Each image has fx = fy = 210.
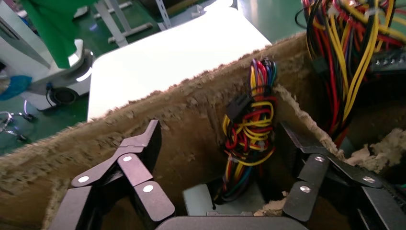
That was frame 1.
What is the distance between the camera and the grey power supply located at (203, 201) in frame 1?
approx. 24cm

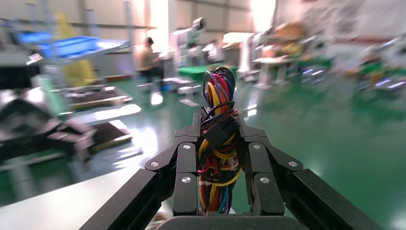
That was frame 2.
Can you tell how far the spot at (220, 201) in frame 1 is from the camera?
approx. 22cm

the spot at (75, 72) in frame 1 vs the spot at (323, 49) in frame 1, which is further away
the spot at (75, 72) in frame 1

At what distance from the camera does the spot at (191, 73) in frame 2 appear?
approx. 368cm

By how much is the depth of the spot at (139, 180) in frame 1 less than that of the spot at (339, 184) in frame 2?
196cm

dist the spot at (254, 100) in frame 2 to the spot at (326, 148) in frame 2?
approx. 200cm

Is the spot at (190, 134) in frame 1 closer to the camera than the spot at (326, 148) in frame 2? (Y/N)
Y

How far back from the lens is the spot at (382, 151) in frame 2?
approx. 263cm

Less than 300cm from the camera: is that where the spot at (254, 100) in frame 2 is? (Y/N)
N

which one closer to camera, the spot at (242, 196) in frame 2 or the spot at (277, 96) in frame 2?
the spot at (242, 196) in frame 2

